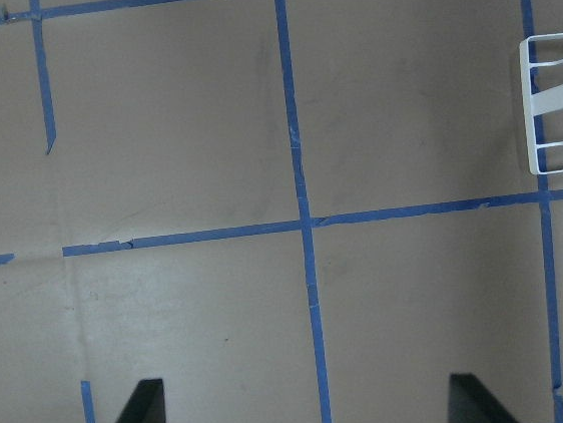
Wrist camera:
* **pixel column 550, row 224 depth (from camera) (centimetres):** 47.1
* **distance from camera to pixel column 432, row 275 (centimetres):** 47.4
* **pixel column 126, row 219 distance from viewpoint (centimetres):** 47.0
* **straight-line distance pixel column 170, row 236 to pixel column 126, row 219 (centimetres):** 4.8
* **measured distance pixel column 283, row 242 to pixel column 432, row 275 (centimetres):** 15.4
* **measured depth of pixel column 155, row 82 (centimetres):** 46.3
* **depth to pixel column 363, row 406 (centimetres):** 48.1
